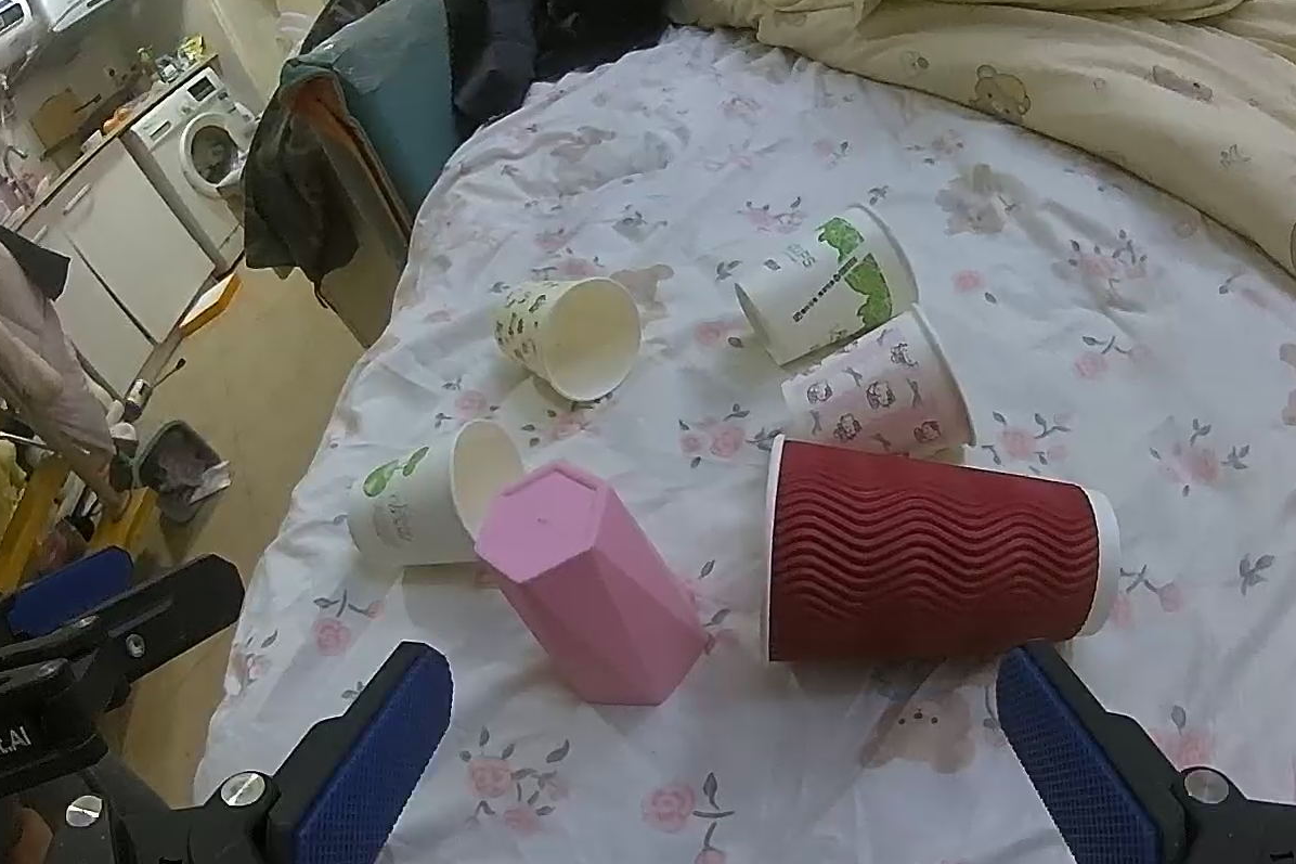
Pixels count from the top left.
open gripper how much for the red cup at (941, 567)? Answer: 7.1 cm
Tell me the distance between the camera and the red cup at (941, 567). Answer: 20.7 cm
